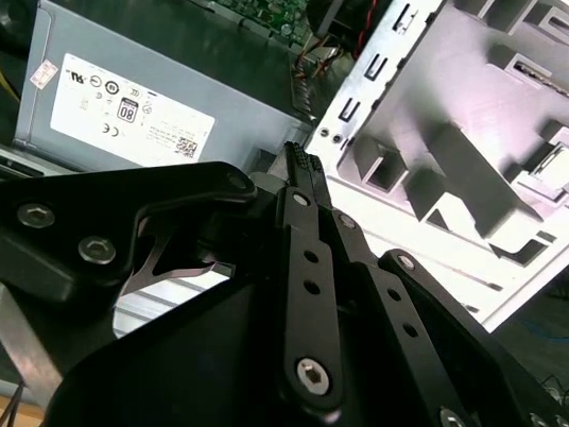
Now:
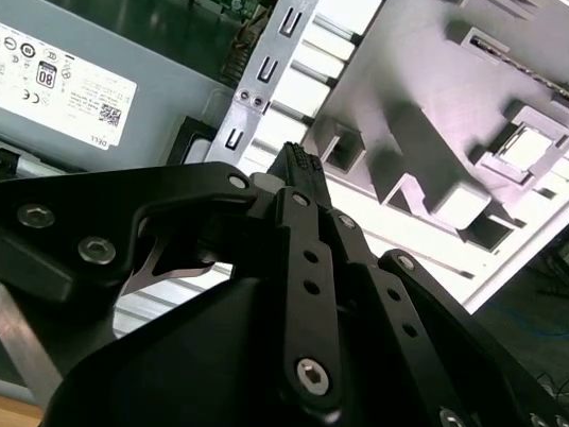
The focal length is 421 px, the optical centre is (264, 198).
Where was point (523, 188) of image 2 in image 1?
[557, 205]
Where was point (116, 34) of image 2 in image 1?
[200, 73]
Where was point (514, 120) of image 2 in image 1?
[551, 140]
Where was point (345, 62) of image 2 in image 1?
[387, 84]
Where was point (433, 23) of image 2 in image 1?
[476, 48]
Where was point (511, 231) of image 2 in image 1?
[545, 247]
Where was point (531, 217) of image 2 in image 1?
[561, 232]
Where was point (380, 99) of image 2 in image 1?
[418, 119]
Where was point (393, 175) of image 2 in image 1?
[432, 194]
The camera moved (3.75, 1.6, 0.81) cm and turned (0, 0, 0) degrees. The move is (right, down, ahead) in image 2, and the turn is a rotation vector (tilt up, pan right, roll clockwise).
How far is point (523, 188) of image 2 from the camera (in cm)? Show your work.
In image 1: (557, 205)
Lens distortion: small
With the camera's turn undone = (557, 205) rotated by (0, 0, 0) degrees = (557, 205)
Shift in x = 557 - 523 = 34 px
Pixels from centre = 557 - 264 = 293 px
Depth = (focal length · move right - pixels from centre · move ahead) / shift = (421 · 3.75 - 293 · 0.81) / 34 = (1578.75 - 237.33) / 34 = 1341.42 / 34 = 39.5 cm
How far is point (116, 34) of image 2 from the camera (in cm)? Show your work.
In image 1: (200, 73)
Lens distortion: small
With the camera's turn undone = (200, 73) rotated by (0, 0, 0) degrees = (200, 73)
Shift in x = 200 - 116 = 84 px
Pixels from centre = 200 - 264 = -64 px
Depth = (focal length · move right - pixels from centre · move ahead) / shift = (421 · 3.75 - (-64) · 0.81) / 84 = (1578.75 - (-51.84)) / 84 = 1630.59 / 84 = 19.4 cm
